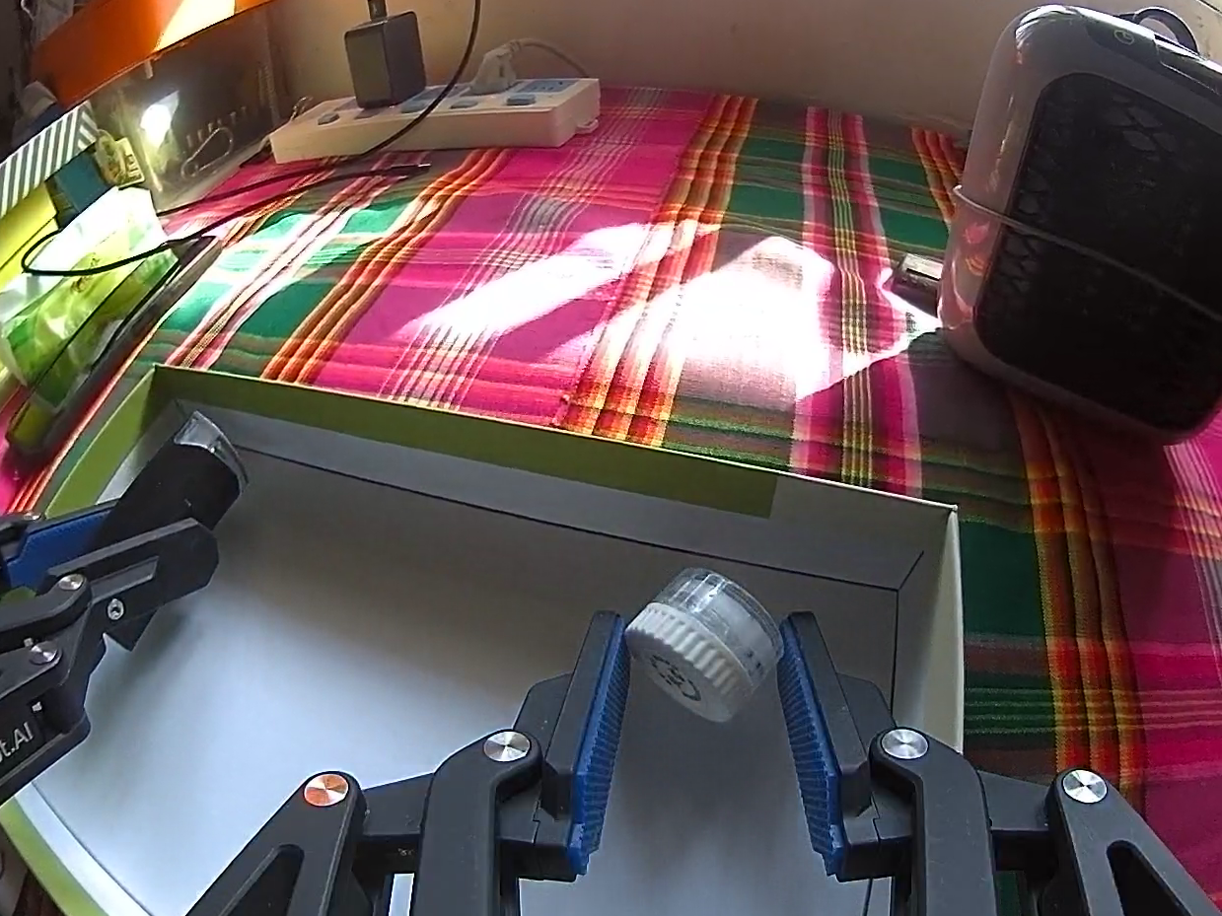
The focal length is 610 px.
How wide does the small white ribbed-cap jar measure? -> 26 millimetres
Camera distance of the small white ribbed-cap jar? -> 104 millimetres
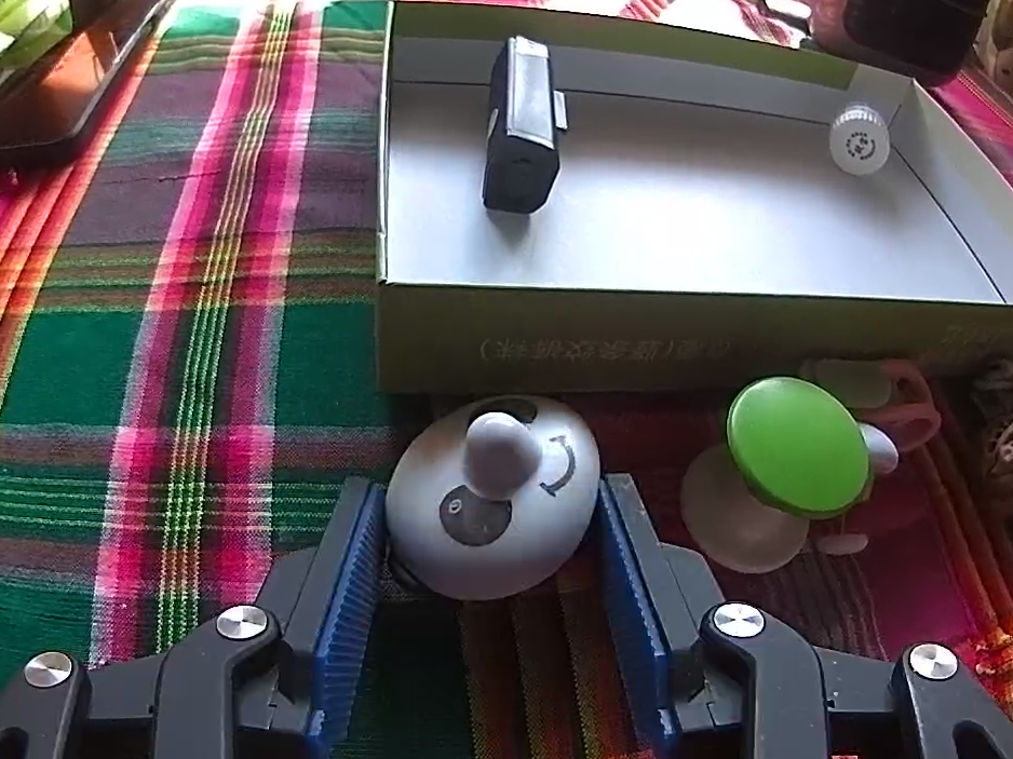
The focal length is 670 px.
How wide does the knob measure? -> 13 millimetres
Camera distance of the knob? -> 108 millimetres
